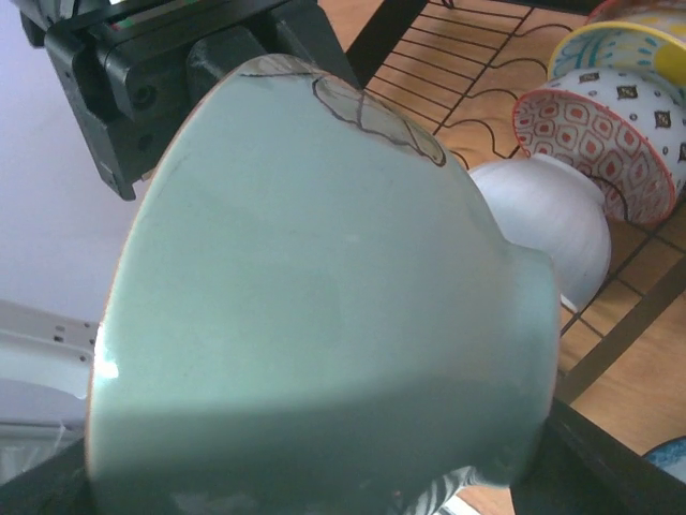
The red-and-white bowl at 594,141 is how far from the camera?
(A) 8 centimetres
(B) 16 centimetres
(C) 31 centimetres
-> C
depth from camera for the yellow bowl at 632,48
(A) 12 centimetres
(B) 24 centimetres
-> B
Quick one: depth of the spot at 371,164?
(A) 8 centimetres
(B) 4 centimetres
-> A
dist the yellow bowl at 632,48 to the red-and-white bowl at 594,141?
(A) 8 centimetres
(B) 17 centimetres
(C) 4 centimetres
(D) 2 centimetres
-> A
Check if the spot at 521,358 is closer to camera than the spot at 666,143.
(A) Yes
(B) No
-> A
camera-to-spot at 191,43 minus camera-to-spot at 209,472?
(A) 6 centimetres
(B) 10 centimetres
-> A
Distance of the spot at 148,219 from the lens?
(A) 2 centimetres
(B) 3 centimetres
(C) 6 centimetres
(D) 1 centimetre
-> C
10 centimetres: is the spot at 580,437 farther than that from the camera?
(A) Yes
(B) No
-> B
